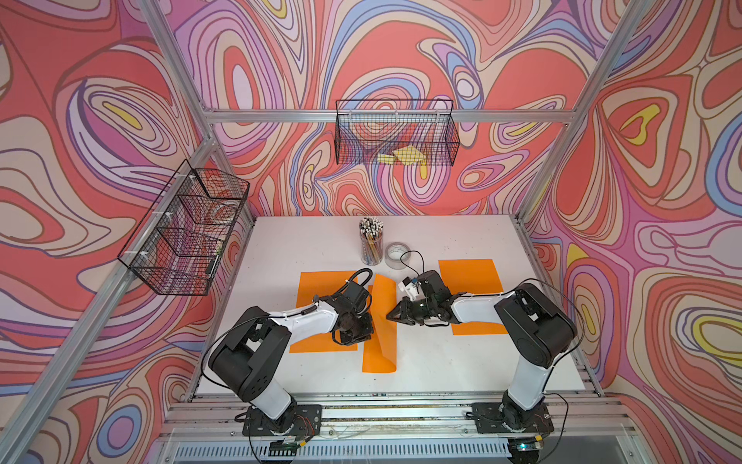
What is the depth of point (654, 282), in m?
0.675
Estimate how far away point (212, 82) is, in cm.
84.8
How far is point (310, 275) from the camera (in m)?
1.042
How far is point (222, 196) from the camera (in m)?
1.020
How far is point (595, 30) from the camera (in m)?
0.760
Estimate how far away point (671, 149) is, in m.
0.637
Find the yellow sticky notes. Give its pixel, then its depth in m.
(408, 154), 0.931 m
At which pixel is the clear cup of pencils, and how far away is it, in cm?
(371, 228), 94.7 cm
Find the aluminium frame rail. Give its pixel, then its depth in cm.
(245, 429), 73.2 cm
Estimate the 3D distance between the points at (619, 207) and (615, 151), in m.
0.158
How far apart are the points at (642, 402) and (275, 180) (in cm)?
131.6
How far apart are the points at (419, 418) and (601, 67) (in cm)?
110.5
